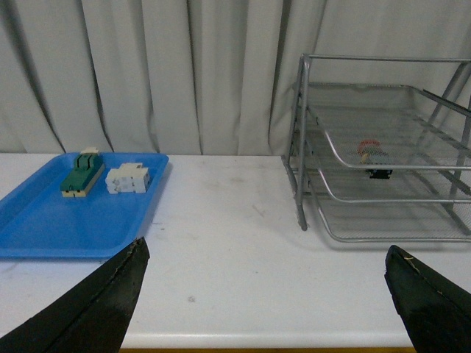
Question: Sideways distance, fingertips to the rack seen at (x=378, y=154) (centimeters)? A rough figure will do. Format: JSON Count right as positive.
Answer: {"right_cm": 21}

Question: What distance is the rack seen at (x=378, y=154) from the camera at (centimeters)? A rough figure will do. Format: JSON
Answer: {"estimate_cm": 45}

